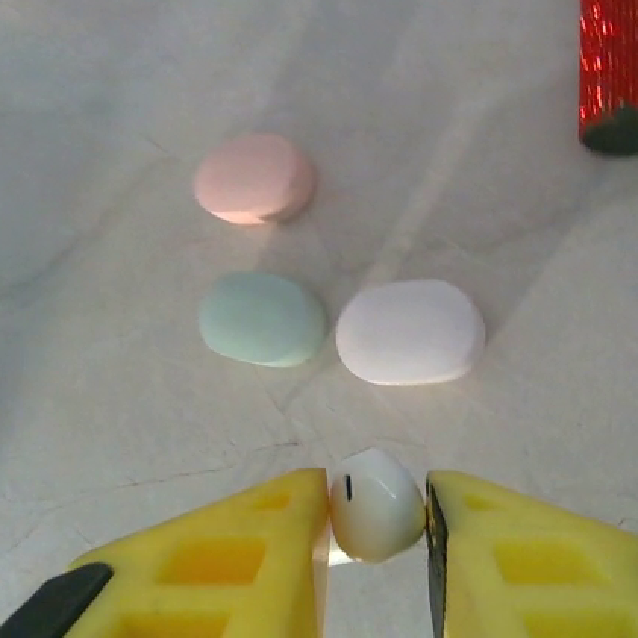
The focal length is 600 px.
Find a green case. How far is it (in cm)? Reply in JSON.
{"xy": [261, 319], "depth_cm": 26.5}
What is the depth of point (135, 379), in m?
0.320
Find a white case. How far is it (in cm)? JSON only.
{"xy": [409, 331], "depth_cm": 23.4}
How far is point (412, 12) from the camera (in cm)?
30.4
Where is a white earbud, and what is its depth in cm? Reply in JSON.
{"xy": [376, 500], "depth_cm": 8.7}
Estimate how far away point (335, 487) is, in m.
0.092
